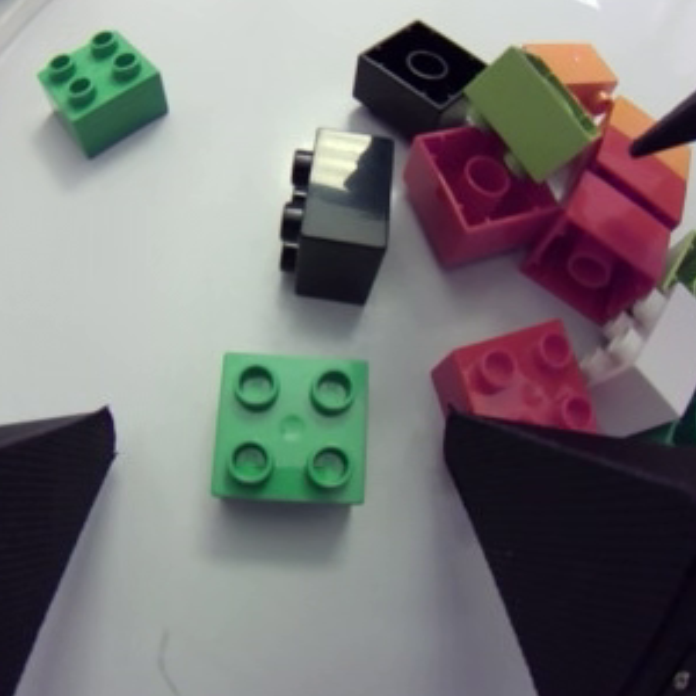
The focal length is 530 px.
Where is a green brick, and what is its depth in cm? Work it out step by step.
Location: (291, 407)
Endpoints: (217, 425), (365, 433)
Apparent span = √((365 - 217)² + (433 - 425)²) = 148 px
Real span ≈ 3.1 cm
Depth = focal length · real span / apparent span = 530 · 3.1 / 148 = 11.1 cm
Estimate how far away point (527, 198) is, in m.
0.13
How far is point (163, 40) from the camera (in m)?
0.18
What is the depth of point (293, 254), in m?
0.13
